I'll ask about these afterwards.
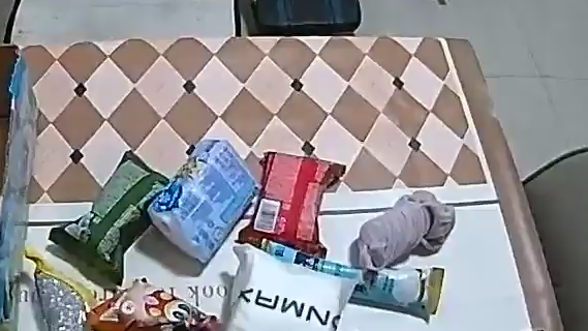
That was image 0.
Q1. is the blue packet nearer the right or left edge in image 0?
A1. left

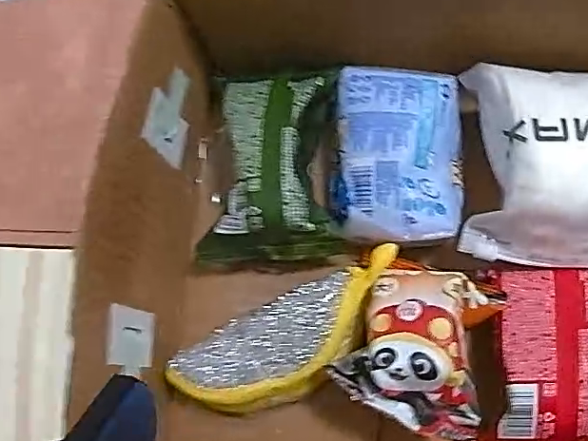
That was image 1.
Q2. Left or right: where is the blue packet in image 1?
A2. right

